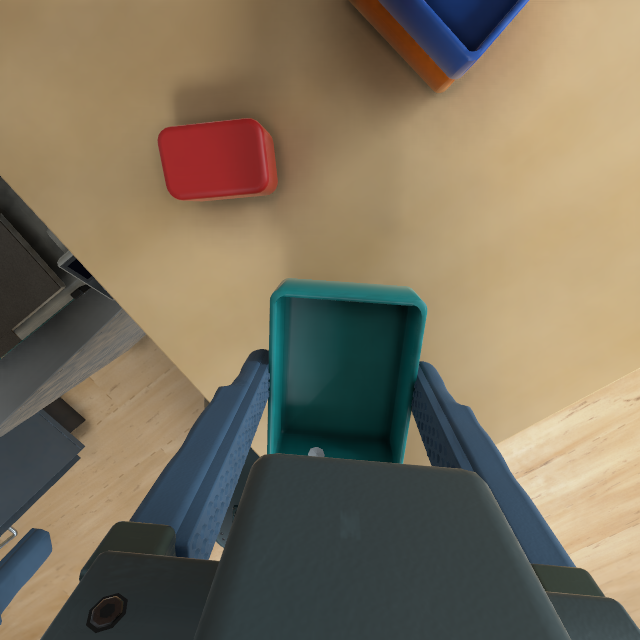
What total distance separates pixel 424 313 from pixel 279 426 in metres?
0.091

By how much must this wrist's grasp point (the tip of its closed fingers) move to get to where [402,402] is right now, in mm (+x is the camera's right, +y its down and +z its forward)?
(27, 12, -9)

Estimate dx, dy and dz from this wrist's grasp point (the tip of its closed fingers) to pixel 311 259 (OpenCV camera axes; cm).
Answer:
(-1.5, -6.3, 6.2)

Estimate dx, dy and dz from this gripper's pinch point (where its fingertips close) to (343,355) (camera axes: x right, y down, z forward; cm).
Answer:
(0.2, -0.7, 0.4)

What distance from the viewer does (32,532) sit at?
0.203m

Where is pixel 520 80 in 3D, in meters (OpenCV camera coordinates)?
(0.109, -0.130, 0.193)

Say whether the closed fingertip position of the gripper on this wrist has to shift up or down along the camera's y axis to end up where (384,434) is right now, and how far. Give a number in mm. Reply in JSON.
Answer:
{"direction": "down", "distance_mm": 34}

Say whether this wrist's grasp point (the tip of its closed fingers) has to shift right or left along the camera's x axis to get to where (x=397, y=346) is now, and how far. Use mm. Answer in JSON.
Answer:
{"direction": "right", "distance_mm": 27}

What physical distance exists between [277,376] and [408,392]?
0.186ft

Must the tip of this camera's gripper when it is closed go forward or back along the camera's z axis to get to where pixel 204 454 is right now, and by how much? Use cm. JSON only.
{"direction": "back", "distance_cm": 7.3}

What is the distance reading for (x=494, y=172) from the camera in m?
0.208

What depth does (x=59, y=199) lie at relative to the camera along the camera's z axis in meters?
0.225

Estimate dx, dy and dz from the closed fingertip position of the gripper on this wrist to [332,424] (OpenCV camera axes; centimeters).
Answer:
(-0.3, 2.9, 1.6)

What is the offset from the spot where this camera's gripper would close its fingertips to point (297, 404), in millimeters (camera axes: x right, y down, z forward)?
(-21, 18, 13)

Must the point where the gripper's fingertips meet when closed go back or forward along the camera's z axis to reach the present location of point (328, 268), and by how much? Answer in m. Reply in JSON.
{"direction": "forward", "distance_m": 0.063}

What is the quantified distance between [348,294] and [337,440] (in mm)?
83

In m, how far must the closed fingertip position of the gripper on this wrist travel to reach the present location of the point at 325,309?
0.030

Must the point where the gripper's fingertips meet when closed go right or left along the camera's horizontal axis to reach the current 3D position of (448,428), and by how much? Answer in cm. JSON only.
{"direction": "right", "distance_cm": 3.1}

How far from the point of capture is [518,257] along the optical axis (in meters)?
0.221

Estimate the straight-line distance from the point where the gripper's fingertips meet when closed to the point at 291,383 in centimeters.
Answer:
2.7
